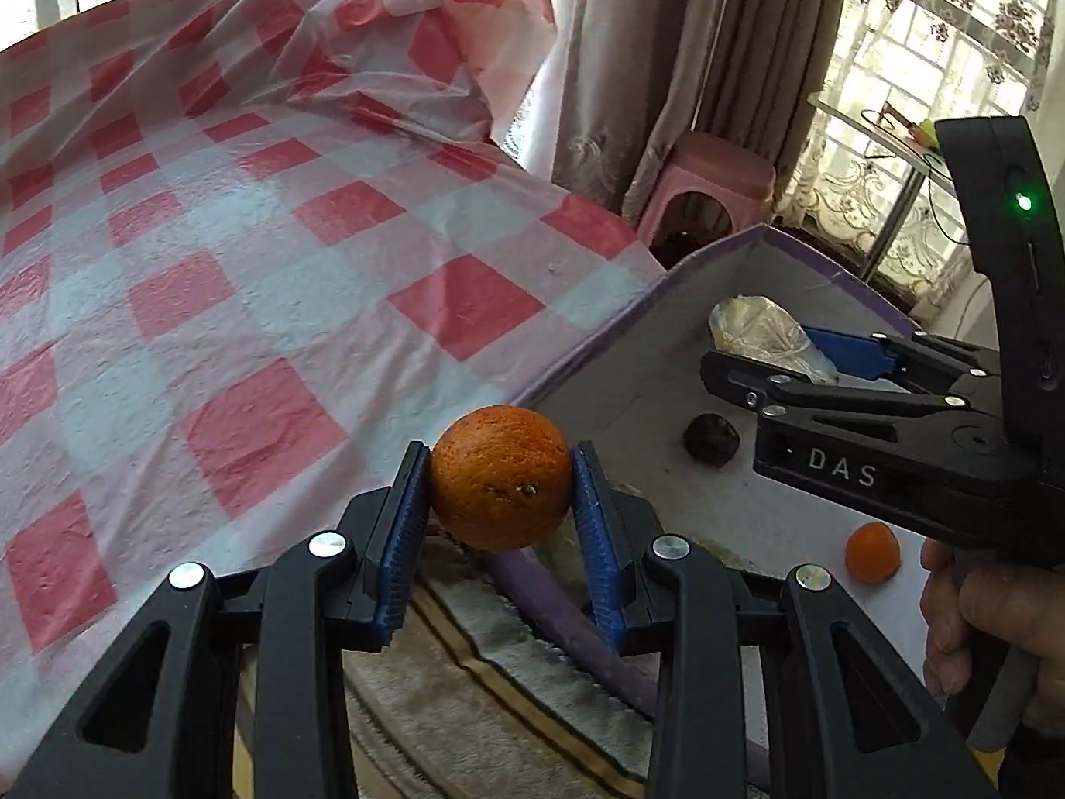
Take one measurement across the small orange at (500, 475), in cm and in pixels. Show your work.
Physical size: about 3.6 cm
Edges: (500, 405), (500, 550)
Apparent size = 550 - 405 = 145 px
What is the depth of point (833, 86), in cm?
111.8
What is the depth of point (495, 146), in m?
0.33
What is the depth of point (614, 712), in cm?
12.7
